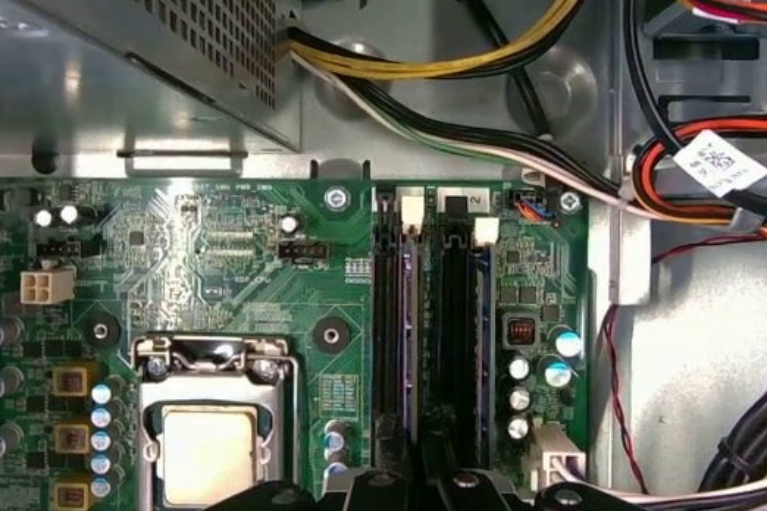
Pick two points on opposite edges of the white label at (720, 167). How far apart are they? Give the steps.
Physical span ≈ 1.3 cm
Opposite edges: (688, 145), (748, 186)
Apparent span = √((748 - 688)² + (186 - 145)²) = 73 px
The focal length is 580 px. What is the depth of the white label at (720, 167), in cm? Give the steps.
Depth = focal length × physical span / apparent span = 580 × 1.3 / 73 = 10.3 cm
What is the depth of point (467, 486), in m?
0.099
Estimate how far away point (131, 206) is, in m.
0.188
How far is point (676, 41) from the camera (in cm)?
18.6
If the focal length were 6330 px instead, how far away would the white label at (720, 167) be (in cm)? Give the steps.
Depth = focal length × physical span / apparent span = 6330 × 1.3 / 73 = 112.7 cm
